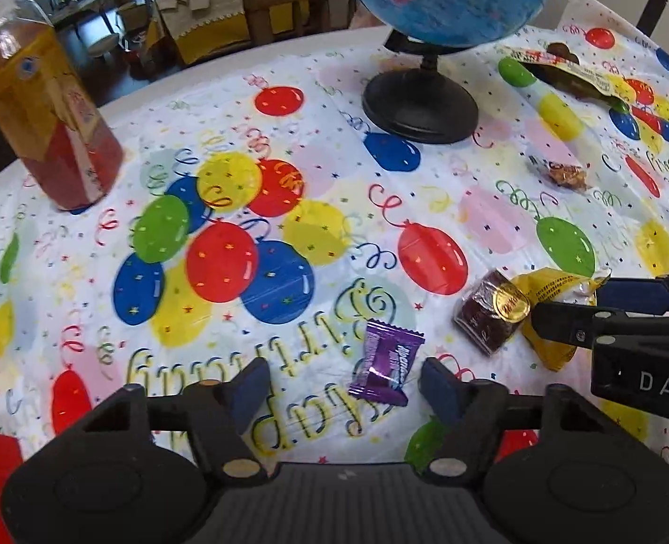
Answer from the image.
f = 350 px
1. How far does the brown snack near (x=491, y=310) lie from the point of view of this shot, in mm? Leave out the unit.
158
2. What's the length of the vector from the brown snack near (x=491, y=310) to the purple candy near (x=387, y=365), in mm? Leave out the unit.
57
3. Camera-to-purple candy near (x=387, y=365) range, in mm? Leave out the unit.
160
4. Distance of the surface at (x=282, y=9) from the lens, in mm? Leave out the unit.
1338
5. Which of the surface at (x=396, y=31) and the surface at (x=342, y=424) is the camera farther from?
surface at (x=396, y=31)
6. please estimate depth for the surface at (x=344, y=57)
Report lengths in mm. Leave out the unit.
302
7. Depth-wise, the surface at (x=119, y=367) or the surface at (x=210, y=416): which comes first?
surface at (x=210, y=416)
8. From the surface at (x=282, y=9), how far is the surface at (x=344, y=57), in mm? Leave out the unit.
1497
